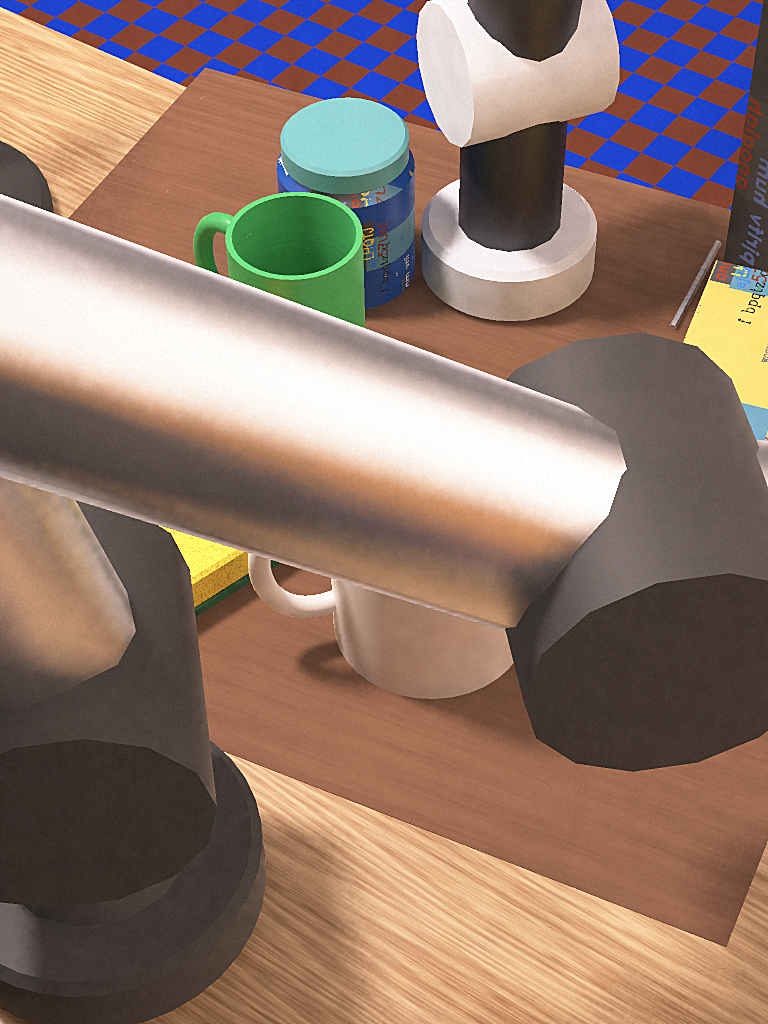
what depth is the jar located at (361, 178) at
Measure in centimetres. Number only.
95.8
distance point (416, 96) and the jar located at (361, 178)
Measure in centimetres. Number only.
149.7
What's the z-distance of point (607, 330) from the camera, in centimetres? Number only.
101.3
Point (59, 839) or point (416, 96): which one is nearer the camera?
point (59, 839)
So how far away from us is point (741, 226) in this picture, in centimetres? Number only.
97.8
